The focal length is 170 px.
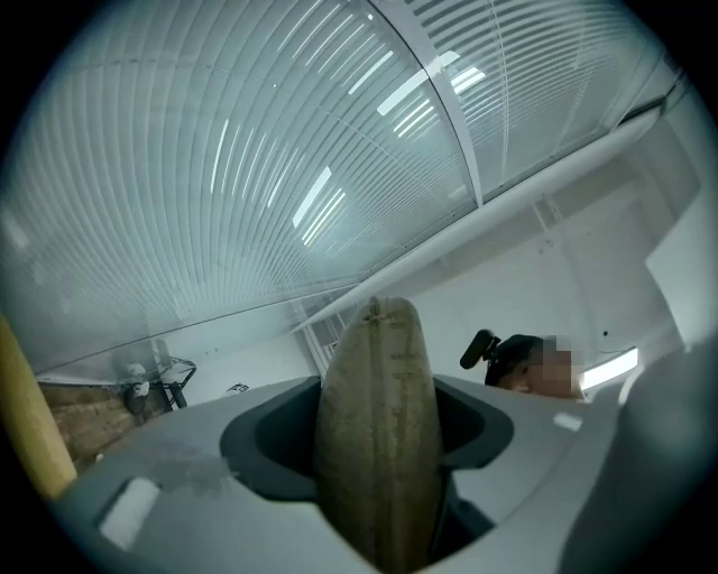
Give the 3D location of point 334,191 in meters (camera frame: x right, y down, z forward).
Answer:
(-0.073, -0.246, 0.372)

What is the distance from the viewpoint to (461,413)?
2.52 inches

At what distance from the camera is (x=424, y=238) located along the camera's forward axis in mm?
1056

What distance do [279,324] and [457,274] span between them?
217.3cm

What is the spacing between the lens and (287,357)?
297.4 centimetres

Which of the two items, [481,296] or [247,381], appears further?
[247,381]

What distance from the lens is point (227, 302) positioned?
620 mm

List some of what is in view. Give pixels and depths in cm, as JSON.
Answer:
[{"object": "case", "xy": [376, 426], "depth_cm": 7.1}]

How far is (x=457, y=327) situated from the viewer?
2.037 m

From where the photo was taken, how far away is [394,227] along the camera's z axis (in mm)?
740

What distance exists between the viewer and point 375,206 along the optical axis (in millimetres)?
516

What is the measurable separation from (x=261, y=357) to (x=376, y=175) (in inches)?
127.91

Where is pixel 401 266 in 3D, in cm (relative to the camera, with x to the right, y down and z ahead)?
(33.4, -24.0, 152.9)

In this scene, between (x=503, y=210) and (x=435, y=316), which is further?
(x=435, y=316)

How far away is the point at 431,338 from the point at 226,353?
2.968 metres

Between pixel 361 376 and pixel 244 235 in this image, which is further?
pixel 244 235

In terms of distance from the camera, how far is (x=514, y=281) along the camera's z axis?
4.971ft

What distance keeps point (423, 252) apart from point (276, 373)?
3102mm
